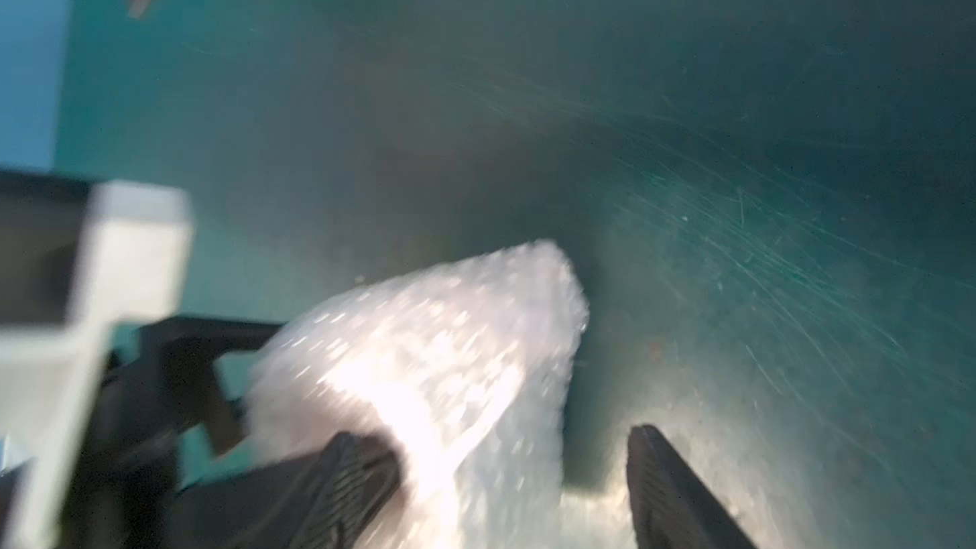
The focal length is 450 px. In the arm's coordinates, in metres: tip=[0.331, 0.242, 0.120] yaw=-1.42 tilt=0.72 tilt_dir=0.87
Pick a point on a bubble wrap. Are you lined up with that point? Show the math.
Bubble wrap: at (432, 359)
Where the gripper would land, going straight down: (612, 361)
Offset right in the picture: about -0.038 m
Offset up in the picture: about 0.012 m
Picture right, in the arm's axes = (cos(yaw), sin(yaw)) = (cos(-1.42), sin(-1.42)) = (0.150, -0.989)
Picture up, in the arm's axes = (-sin(yaw), cos(yaw)) = (0.989, 0.150)
Move = offset right * picture right + offset up * picture up = -0.038 * (0.150, -0.989) + 0.012 * (0.989, 0.150) = (0.006, 0.039) m
Goal = tip + move = (0.331, 0.242) + (0.006, 0.039) = (0.337, 0.281) m
Length of the move = sqrt(0.006^2 + 0.039^2) = 0.039 m
Lined up (within 0.02 m)? 0.039 >= 0.02, so no
